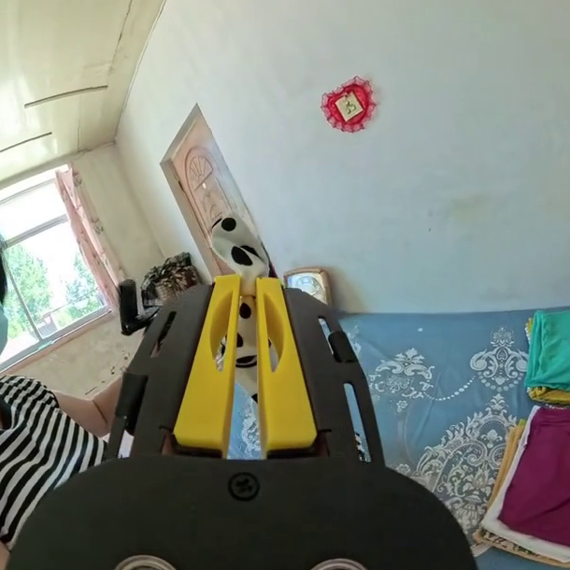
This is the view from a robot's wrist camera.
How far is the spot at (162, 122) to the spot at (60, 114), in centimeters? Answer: 132 centimeters
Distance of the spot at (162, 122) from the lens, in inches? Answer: 89 inches
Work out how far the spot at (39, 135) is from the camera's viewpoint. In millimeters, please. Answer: 1894 millimeters
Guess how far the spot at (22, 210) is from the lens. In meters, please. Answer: 2.47 meters
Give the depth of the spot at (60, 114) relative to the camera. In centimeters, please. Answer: 186 centimeters
